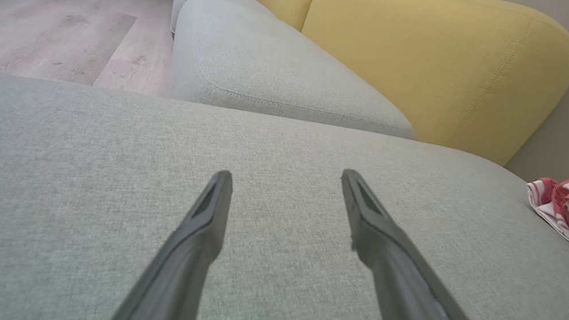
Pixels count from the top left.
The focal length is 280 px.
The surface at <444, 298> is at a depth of 6.0 cm.
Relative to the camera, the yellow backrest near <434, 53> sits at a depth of 72.5 cm.
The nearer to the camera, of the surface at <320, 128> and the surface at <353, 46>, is the surface at <320, 128>.
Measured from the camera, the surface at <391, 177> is 28.8 cm away.
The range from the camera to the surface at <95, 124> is 20.9 cm.
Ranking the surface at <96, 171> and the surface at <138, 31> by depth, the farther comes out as the surface at <138, 31>.
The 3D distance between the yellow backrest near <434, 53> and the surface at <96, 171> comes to 80.8 cm.
